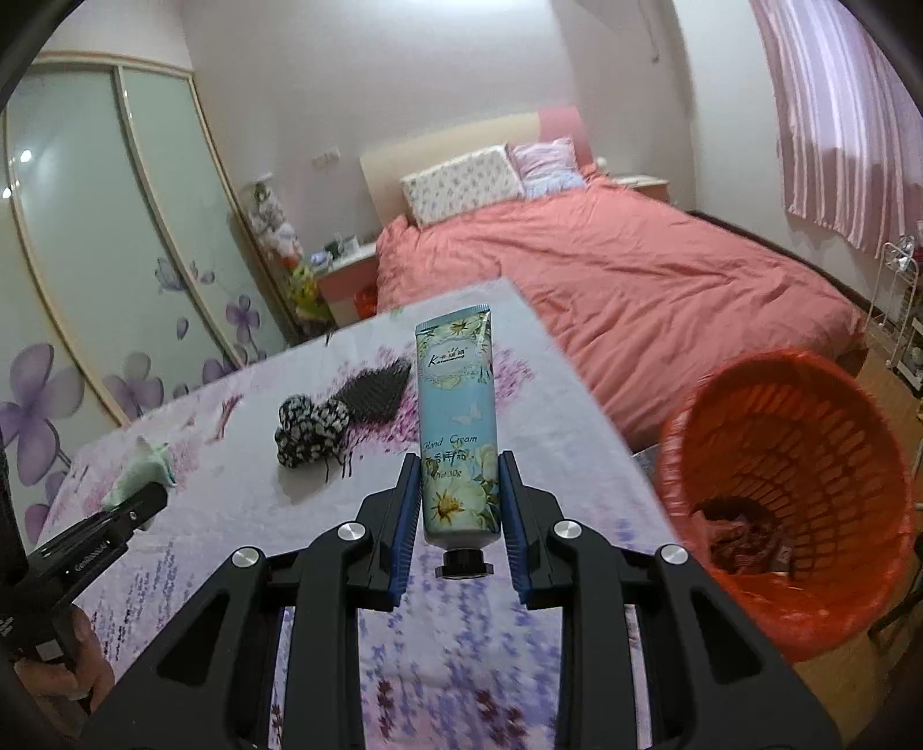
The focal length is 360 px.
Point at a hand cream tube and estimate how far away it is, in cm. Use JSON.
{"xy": [453, 345], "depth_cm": 12.2}
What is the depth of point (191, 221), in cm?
131.6
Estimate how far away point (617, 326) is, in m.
0.762
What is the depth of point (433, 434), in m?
0.110
